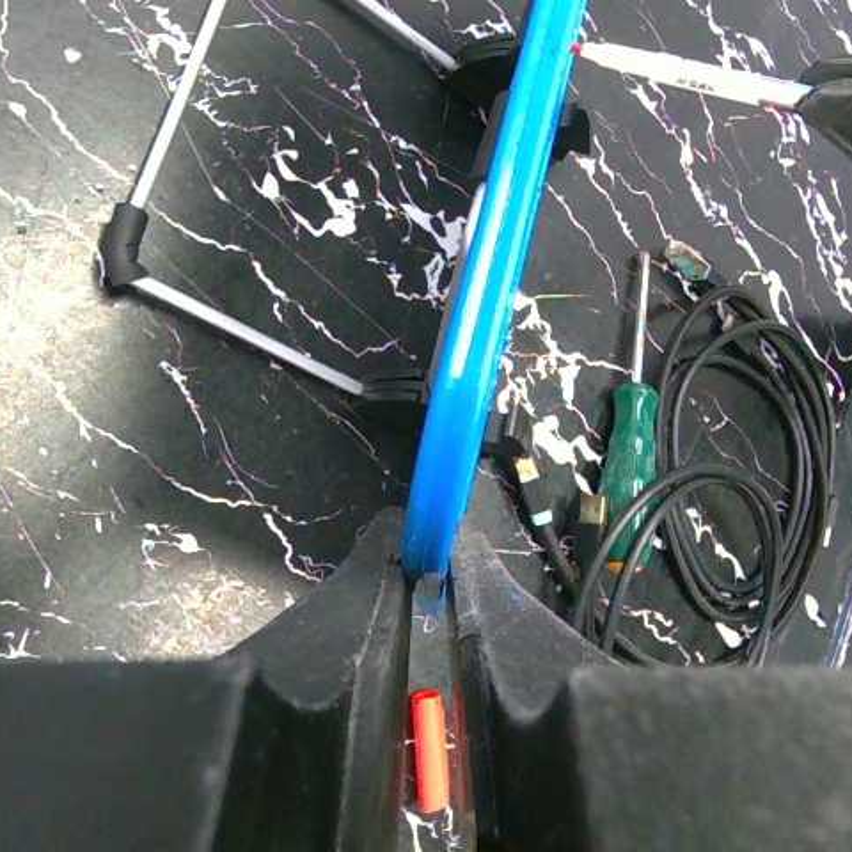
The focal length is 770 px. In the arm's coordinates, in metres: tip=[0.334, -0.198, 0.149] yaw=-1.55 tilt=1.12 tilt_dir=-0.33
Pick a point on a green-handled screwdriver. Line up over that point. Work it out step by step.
Green-handled screwdriver: at (629, 446)
Where the gripper would land: (207, 527)
Gap right in the image ≈ 0.186 m
Gap up in the image ≈ 0.037 m
Image right, in the arm's axes = (cos(yaw), sin(yaw)) = (cos(-1.55), sin(-1.55)) = (0.021, -1.000)
Image up, in the arm's axes = (-sin(yaw), cos(yaw)) = (1.000, 0.021)
Move = gap right × image right + gap up × image up = 0.186 × (0.021, -1.000) + 0.037 × (1.000, 0.021) = (0.041, -0.185) m
New position = tip + move = (0.334, -0.198) + (0.041, -0.185) = (0.375, -0.383) m
Length of the move = √(0.041² + (-0.185)²) = 0.189 m
Lined up to begin with (within 0.02 m)? 0.189 ≥ 0.02, so no
